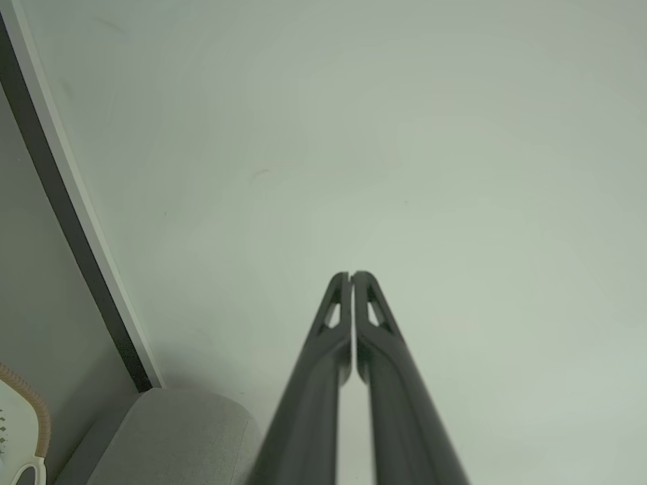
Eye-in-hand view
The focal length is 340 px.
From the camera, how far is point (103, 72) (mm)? about 496 millimeters
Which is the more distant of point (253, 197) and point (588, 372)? point (588, 372)
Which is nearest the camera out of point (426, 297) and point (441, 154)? point (441, 154)
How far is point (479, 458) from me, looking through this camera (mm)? about 907 millimeters
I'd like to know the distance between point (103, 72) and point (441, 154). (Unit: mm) about 508 millimeters
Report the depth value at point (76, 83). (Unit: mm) about 505 millimeters
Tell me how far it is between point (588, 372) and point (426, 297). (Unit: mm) about 462 millimeters
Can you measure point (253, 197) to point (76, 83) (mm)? about 298 millimeters
